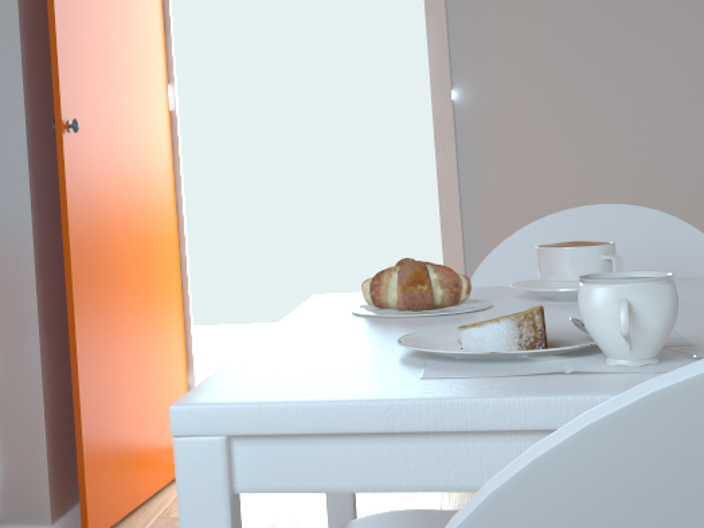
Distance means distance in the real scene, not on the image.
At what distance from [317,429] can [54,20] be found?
2427 millimetres

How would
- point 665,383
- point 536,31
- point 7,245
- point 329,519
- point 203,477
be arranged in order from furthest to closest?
point 536,31, point 7,245, point 329,519, point 203,477, point 665,383

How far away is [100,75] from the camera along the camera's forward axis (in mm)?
3362

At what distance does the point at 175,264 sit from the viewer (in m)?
3.94

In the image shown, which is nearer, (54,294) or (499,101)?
(54,294)

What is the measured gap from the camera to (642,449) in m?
0.50

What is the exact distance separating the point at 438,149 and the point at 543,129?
13.1 inches

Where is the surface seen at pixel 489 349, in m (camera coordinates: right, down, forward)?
(0.12, 0.07, 1.06)

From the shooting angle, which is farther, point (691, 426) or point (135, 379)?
point (135, 379)

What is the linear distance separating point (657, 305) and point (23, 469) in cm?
254

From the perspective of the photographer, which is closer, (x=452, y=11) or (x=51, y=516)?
(x=51, y=516)

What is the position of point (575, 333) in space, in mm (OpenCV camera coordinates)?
(204, 63, 1150)

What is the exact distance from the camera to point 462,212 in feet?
12.9

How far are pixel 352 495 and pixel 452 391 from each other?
83 cm

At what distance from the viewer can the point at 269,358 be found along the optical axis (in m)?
1.13

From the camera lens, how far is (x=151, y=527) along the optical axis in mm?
3354

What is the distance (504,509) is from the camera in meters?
0.51

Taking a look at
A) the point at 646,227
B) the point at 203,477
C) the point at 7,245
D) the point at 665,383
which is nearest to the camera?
the point at 665,383

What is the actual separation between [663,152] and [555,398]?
3117 millimetres

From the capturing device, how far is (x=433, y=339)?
1.16 meters

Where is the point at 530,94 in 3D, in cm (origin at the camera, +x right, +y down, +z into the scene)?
(56, -54, 388)

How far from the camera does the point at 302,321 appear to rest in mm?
1410

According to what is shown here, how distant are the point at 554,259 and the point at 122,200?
87.6 inches
